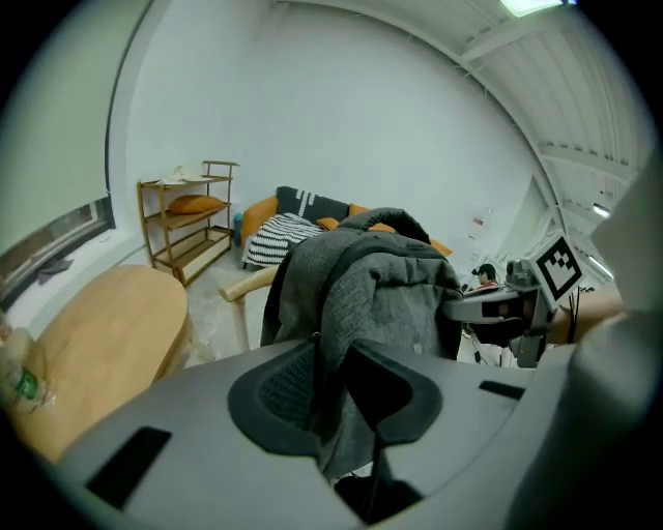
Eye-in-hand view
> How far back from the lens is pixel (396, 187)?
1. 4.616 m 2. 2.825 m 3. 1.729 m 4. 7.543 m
3
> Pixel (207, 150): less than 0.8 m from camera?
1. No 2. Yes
1
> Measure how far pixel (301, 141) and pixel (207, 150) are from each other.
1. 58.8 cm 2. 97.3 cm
2
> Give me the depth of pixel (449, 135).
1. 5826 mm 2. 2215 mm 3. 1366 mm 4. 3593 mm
3
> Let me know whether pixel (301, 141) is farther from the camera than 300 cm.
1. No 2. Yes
1
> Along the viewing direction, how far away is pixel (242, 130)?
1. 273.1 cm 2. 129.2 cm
2
